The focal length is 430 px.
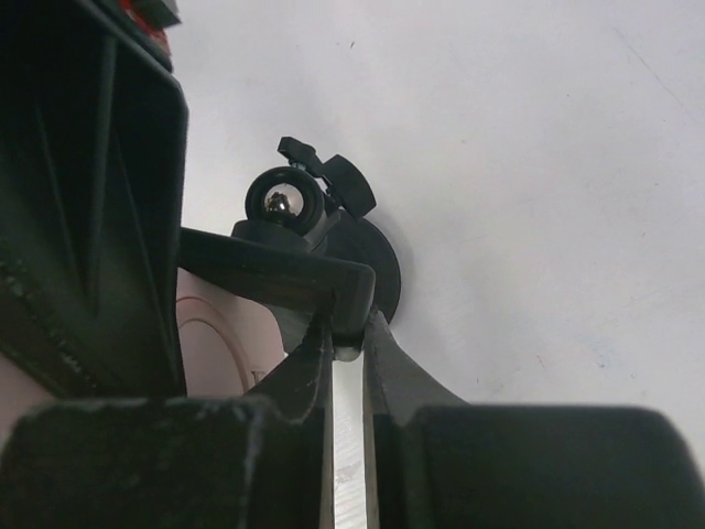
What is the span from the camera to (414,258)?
0.318 meters

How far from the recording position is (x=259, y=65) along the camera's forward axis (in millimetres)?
387

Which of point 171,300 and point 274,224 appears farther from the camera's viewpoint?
point 274,224

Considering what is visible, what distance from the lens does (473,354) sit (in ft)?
0.966

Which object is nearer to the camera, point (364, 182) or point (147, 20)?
point (147, 20)

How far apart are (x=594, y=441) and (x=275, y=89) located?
1.298 ft

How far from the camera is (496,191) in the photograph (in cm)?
31.5

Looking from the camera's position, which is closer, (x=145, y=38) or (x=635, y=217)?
(x=145, y=38)

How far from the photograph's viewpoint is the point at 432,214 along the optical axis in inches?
12.67

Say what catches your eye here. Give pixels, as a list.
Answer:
- phone (220, 347)

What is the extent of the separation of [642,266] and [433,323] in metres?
0.143

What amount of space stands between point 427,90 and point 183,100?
0.287 metres

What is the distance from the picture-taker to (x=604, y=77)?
1.037 ft

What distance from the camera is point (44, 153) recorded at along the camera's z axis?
0.067 meters

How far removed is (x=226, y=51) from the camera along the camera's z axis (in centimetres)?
39.9

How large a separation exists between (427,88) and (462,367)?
0.721ft

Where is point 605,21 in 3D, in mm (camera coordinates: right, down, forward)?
(192, -190, 326)

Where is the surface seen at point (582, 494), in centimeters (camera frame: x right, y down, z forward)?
(1.6, 1.6, 3.0)
